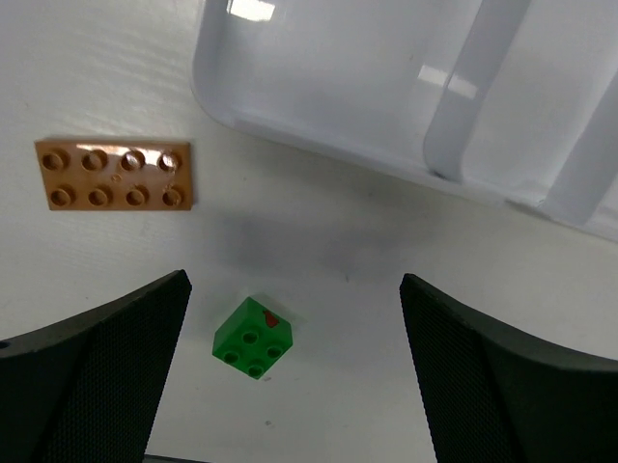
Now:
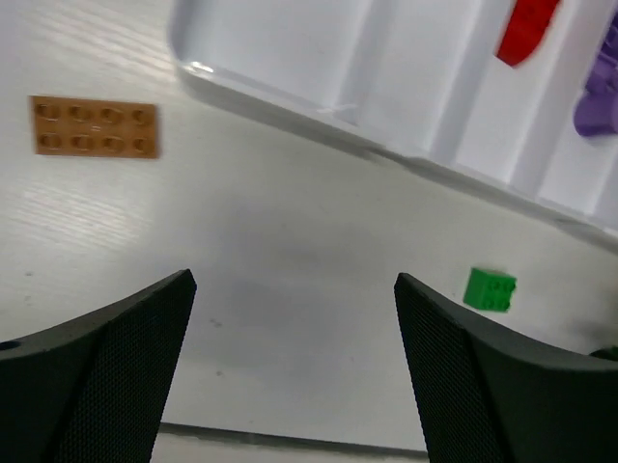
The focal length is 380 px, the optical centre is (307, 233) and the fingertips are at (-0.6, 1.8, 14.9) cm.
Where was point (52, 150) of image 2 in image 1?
[67, 208]
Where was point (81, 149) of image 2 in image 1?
[101, 205]
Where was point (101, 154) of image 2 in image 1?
[126, 208]
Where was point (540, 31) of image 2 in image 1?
out of view
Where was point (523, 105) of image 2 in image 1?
out of view
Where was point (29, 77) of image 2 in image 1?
[34, 117]
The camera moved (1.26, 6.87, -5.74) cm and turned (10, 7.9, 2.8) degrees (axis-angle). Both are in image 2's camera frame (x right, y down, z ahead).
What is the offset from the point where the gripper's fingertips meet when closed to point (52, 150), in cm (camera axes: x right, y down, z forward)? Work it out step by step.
Match in image 1: (67, 208)
Lens distortion: small
With the camera's turn undone = (67, 208) rotated by (-10, -7.9, -2.8) degrees = (-15, 290)
Disparity in y = 290 - 150 = 140 px
Pixels from centre = 290 - 233 = 57 px
Depth = (focal length · move down - pixels from centre · move ahead) / disparity = (380 · 6.87 - 57 · (-5.74)) / 140 = (2610.6 - (-327.18)) / 140 = 2937.78 / 140 = 21.0 cm
Right of the camera ≈ -14.3 cm
Down from the camera ≈ -4.7 cm
From the fingertips = (right, down, depth) - fingertips = (-14.3, -4.7, 21.0) - (-0.6, 1.8, 14.9) = (-13.7, -6.5, 6.1) cm
Would closing now pinch that exact spot? no
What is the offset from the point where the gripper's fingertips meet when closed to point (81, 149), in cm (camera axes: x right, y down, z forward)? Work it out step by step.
Match in image 1: (101, 205)
Lens distortion: small
With the camera's turn undone = (101, 205) rotated by (-10, -7.9, -2.8) degrees = (26, 285)
Disparity in y = 285 - 149 = 136 px
Pixels from centre = 285 - 233 = 52 px
Depth = (focal length · move down - pixels from centre · move ahead) / disparity = (380 · 6.87 - 52 · (-5.74)) / 136 = (2610.6 - (-298.48)) / 136 = 2909.08 / 136 = 21.4 cm
Right of the camera ≈ -12.9 cm
Down from the camera ≈ -4.8 cm
From the fingertips = (right, down, depth) - fingertips = (-12.9, -4.8, 21.4) - (-0.6, 1.8, 14.9) = (-12.3, -6.6, 6.5) cm
Would closing now pinch that exact spot? no
